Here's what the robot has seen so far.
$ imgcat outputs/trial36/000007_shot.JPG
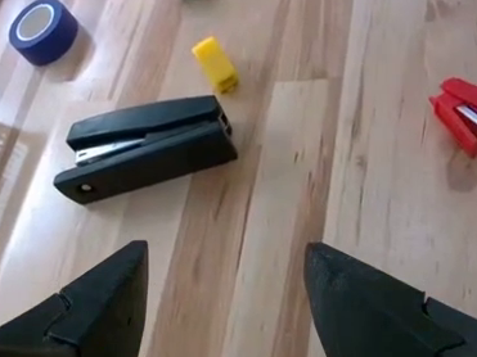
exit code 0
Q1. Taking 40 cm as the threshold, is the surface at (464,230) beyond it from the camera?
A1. no

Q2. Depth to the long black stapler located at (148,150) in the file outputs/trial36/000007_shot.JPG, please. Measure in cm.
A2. approx. 25.7 cm

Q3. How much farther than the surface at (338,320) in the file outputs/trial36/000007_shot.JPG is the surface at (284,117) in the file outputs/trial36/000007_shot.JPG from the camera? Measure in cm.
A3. approx. 18.7 cm

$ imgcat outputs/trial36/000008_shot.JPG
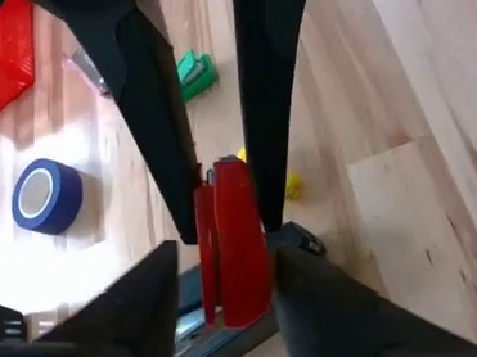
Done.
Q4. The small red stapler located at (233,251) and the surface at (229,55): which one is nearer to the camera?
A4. the small red stapler located at (233,251)

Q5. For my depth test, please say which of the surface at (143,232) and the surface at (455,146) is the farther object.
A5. the surface at (143,232)

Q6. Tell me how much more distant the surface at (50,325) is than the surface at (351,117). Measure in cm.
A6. approx. 6.5 cm

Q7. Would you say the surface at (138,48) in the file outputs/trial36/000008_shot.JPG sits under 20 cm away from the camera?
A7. yes

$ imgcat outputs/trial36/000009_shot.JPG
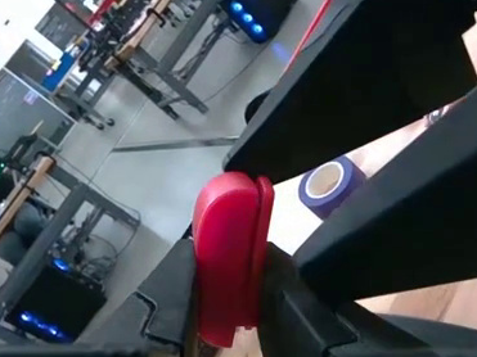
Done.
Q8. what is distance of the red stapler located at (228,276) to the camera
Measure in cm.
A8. approx. 8.9 cm

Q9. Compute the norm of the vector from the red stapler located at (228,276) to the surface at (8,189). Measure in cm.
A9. approx. 365.8 cm

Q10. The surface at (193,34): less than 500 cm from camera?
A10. yes

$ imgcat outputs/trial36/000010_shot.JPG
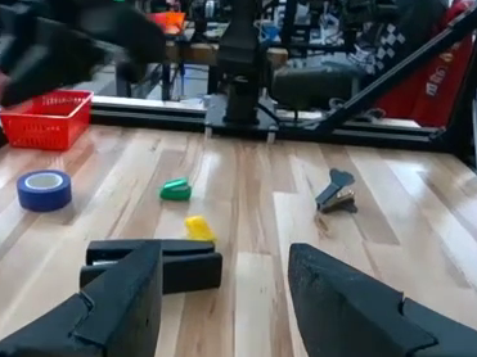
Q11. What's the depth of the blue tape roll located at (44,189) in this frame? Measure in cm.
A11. approx. 45.2 cm

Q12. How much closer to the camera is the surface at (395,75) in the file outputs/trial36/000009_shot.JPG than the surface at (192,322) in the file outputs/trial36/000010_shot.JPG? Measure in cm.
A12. 22.0 cm

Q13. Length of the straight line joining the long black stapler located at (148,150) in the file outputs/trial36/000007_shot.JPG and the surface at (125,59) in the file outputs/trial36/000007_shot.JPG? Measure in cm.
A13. approx. 13.0 cm

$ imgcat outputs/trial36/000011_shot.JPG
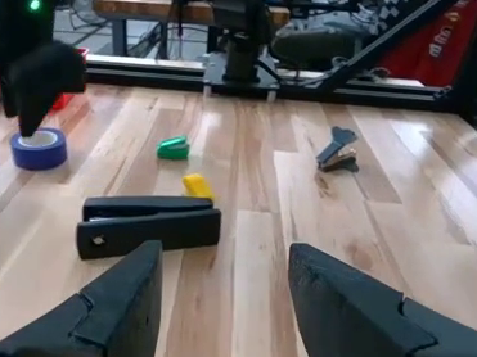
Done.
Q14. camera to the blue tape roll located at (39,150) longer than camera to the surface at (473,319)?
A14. yes

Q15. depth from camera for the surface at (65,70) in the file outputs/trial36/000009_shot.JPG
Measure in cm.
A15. approx. 394.5 cm

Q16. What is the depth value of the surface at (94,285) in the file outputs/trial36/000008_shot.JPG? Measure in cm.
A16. approx. 29.6 cm

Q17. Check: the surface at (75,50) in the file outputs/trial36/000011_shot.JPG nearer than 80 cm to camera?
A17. yes

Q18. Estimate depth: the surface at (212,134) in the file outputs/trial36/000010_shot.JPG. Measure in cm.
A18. approx. 73.4 cm

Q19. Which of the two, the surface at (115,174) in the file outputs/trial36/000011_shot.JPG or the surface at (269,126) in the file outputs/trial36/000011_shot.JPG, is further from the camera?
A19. the surface at (269,126) in the file outputs/trial36/000011_shot.JPG

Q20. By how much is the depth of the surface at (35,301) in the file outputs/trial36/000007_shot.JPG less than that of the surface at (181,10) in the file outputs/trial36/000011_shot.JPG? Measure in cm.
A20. 138.1 cm

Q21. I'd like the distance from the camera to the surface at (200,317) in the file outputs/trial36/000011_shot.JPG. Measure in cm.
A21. approx. 29.6 cm

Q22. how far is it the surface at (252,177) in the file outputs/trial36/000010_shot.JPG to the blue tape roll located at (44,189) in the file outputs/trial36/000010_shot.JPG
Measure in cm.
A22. approx. 27.9 cm

